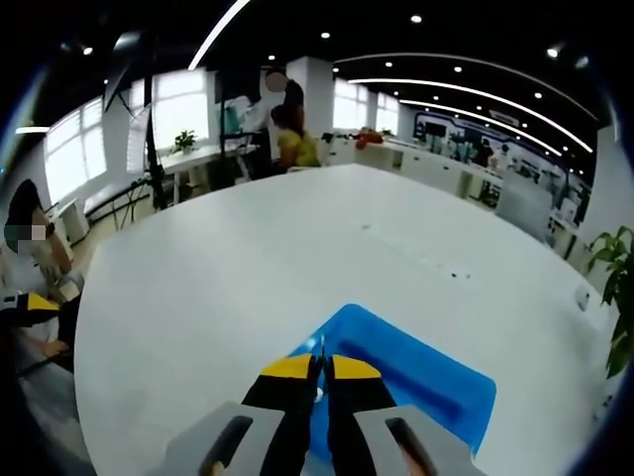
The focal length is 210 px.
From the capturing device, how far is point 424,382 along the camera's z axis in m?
0.153

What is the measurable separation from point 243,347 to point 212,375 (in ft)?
0.155

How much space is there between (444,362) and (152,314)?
1.122ft

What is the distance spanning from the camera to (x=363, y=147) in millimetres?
2609

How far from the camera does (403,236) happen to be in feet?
1.331

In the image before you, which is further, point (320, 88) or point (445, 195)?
point (320, 88)

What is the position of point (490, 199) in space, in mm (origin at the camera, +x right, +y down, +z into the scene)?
(3497, -1096, 3108)

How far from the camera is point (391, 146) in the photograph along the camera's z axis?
2608 millimetres

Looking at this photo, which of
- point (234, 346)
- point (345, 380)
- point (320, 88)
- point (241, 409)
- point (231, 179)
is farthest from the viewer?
point (320, 88)

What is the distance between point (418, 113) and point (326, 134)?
13.336 feet

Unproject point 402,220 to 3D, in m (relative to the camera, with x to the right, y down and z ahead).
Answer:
(0.199, -0.078, 0.469)

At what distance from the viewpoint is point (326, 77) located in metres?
3.183

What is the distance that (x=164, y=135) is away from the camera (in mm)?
2585

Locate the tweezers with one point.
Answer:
(322, 349)

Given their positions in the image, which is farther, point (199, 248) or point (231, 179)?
point (231, 179)

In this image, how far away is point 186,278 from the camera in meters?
0.277

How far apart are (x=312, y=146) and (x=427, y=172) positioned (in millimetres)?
1383

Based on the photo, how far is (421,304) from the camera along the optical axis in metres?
0.254

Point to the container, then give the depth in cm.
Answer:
[426, 381], 15.1 cm
